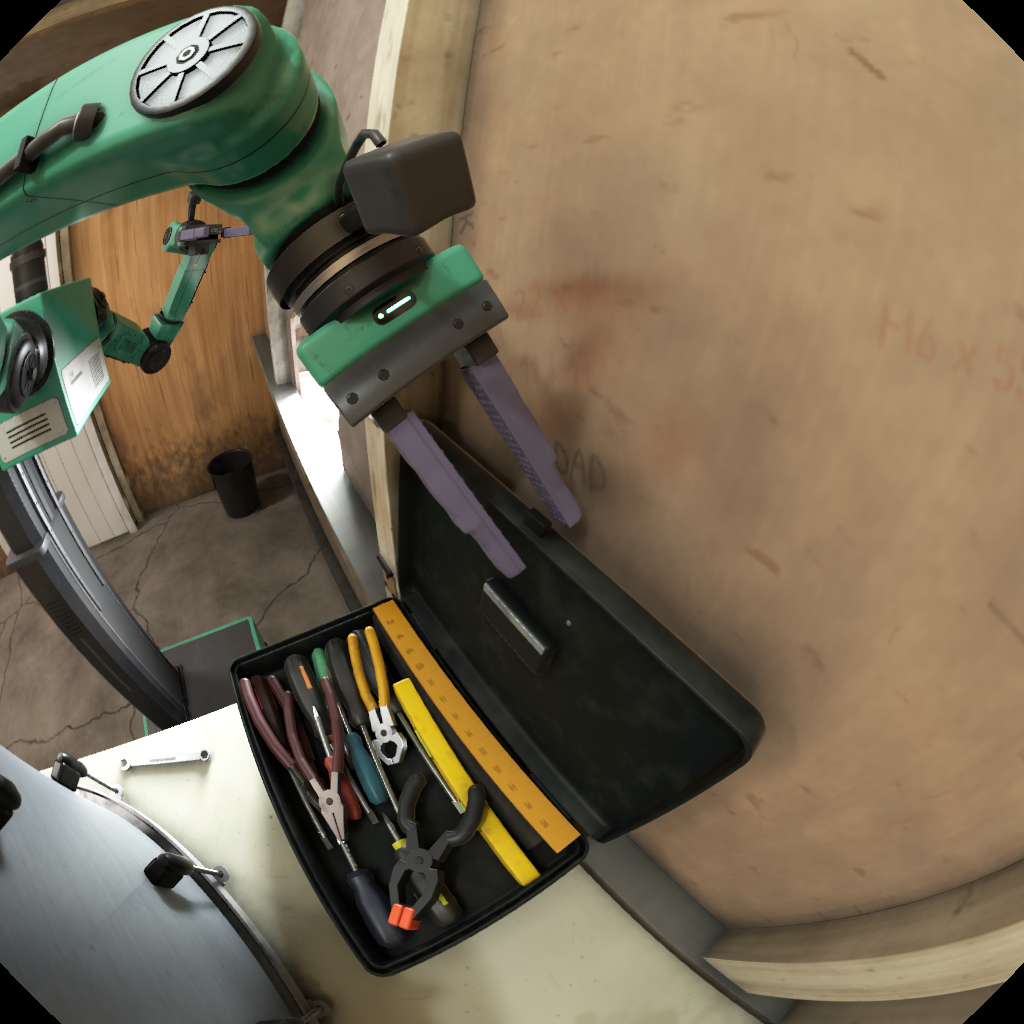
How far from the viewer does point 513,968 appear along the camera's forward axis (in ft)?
0.685

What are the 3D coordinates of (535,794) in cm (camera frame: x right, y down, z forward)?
(1.9, 22.2, 27.1)

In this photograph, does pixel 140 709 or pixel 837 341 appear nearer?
pixel 837 341

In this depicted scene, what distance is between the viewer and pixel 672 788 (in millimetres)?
194

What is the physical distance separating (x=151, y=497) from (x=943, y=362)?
2559 millimetres

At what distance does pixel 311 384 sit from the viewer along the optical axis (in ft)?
10.013

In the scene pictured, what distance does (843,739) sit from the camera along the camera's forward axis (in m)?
0.129

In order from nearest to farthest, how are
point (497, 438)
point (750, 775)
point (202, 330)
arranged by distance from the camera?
point (750, 775)
point (497, 438)
point (202, 330)

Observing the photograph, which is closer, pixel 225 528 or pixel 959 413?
pixel 959 413

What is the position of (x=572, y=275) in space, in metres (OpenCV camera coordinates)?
(0.031, -0.122, 0.187)

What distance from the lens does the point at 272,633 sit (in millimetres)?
1271

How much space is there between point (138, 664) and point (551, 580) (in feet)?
3.202

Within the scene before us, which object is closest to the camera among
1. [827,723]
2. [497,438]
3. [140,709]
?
[827,723]

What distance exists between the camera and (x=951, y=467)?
0.078m

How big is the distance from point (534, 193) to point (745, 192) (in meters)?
0.124

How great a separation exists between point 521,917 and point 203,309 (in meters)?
2.208

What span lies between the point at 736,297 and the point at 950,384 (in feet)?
0.286

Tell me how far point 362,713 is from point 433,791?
0.095 m

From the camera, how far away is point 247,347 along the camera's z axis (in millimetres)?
1587

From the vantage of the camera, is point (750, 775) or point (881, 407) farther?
point (750, 775)

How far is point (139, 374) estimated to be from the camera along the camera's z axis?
1.273m

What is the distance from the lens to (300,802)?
10.34 inches

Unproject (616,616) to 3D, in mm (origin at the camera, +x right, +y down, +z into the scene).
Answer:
(48, 48, 181)
